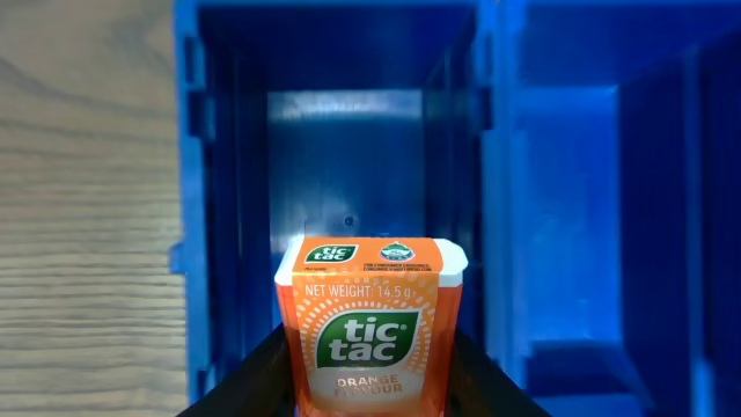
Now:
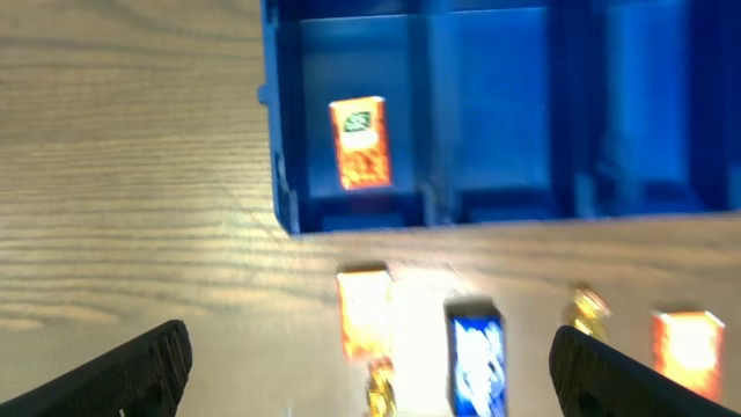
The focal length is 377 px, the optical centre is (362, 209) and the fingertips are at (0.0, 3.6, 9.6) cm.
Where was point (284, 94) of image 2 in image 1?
[219, 257]
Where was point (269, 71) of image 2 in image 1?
[190, 220]
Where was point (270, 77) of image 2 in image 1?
[192, 230]
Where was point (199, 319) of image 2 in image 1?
out of view
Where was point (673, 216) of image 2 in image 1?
out of view
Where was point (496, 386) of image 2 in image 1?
out of view
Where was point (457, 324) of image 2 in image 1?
out of view
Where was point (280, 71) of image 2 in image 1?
[212, 217]
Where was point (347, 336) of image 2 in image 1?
out of view
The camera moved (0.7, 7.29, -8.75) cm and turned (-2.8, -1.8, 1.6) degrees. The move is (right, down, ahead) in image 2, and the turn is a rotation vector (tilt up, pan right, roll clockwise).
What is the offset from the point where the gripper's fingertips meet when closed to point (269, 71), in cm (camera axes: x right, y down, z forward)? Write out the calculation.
In image 1: (190, 220)
Lens distortion: small
Without the rotation = (190, 220) rotated by (2.8, 1.8, -1.6) degrees = (204, 206)
Disparity in y = 206 − 71 = 135 px
Pixels from centre = 206 − 209 = -3 px
Depth = (focal length × move down − pixels from centre × move ahead) ÷ disparity = (377 × 7.29 − (-3) × (-8.75)) ÷ 135 = (2748.33 − 26.25) ÷ 135 = 2722.08 ÷ 135 = 20.2 cm
Right of the camera = (x − centre x) × depth ÷ focal length = (269 − 362) × 20.2 ÷ 377 = -5.0 cm
Down from the camera = (y − centre y) × depth ÷ focal length = (71 − 209) × 20.2 ÷ 377 = -7.4 cm
From the fingertips = (right, down, depth) − fingertips = (-5.0, -7.4, 20.2) − (0.0, 3.6, 9.6) = (-5.0, -11.0, 10.6) cm
Between the fingers? no
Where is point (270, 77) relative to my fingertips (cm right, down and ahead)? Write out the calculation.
In image 1: (192, 230)
Lens distortion: small
Without the rotation = (192, 230) rotated by (2.8, 1.8, -1.6) degrees = (207, 216)
Disparity in y = 216 − 77 = 139 px
Pixels from centre = 216 − 209 = 7 px
Depth = (focal length × move down − pixels from centre × move ahead) ÷ disparity = (377 × 7.29 − 7 × (-8.75)) ÷ 139 = (2748.33 − (-61.25)) ÷ 139 = 2809.58 ÷ 139 = 20.2 cm
Right of the camera = (x − centre x) × depth ÷ focal length = (270 − 362) × 20.2 ÷ 377 = -4.9 cm
Down from the camera = (y − centre y) × depth ÷ focal length = (77 − 209) × 20.2 ÷ 377 = -7.1 cm
From the fingertips = (right, down, depth) − fingertips = (-4.9, -7.1, 20.2) − (0.0, 3.6, 9.6) = (-4.9, -10.7, 10.6) cm
Between the fingers? no
